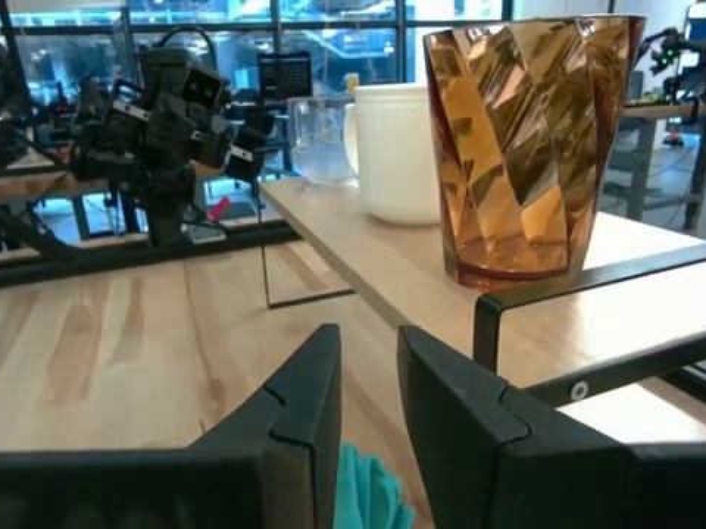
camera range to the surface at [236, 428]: 6.1 cm
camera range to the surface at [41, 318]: 54.7 cm
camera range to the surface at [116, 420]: 37.2 cm
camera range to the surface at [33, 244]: 63.6 cm
